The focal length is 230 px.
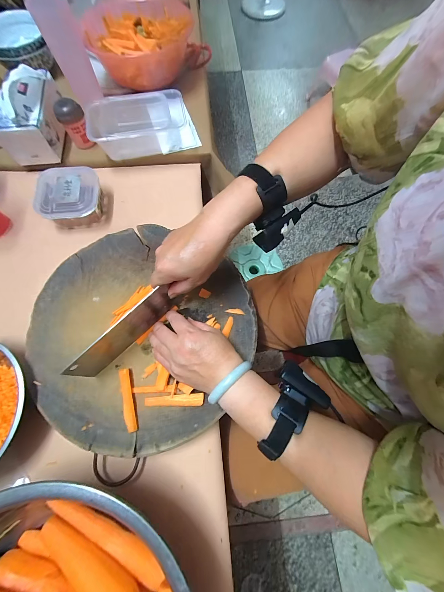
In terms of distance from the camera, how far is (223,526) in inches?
12.70

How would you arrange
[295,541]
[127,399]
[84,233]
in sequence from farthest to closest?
[295,541], [84,233], [127,399]

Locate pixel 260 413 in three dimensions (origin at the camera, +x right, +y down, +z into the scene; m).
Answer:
(0.044, 0.135, 0.266)

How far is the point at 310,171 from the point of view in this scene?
0.276 meters

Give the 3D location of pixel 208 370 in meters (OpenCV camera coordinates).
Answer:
(-0.017, 0.095, 0.294)

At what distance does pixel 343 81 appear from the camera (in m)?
0.241

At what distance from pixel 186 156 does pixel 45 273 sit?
1.275 feet

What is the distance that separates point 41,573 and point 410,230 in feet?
1.753

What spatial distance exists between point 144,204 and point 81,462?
19.06 inches

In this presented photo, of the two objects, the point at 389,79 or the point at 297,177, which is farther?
the point at 297,177

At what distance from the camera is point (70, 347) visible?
1.161 feet

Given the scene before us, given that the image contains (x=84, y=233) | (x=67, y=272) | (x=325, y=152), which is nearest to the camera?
(x=325, y=152)

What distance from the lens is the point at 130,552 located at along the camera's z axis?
0.280 meters

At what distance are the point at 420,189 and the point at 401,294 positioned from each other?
88 mm

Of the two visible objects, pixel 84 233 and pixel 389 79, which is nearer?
pixel 389 79

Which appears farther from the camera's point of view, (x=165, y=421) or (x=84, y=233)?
(x=84, y=233)

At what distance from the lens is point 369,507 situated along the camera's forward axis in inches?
7.86

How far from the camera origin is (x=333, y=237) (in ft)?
4.300

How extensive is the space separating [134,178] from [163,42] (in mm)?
325

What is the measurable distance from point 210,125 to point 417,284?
603mm

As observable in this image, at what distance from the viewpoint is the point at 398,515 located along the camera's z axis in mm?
190

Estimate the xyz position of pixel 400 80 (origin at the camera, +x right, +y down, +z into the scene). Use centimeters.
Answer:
(14.3, -17.2, 18.5)

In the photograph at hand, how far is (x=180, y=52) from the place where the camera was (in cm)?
51.3
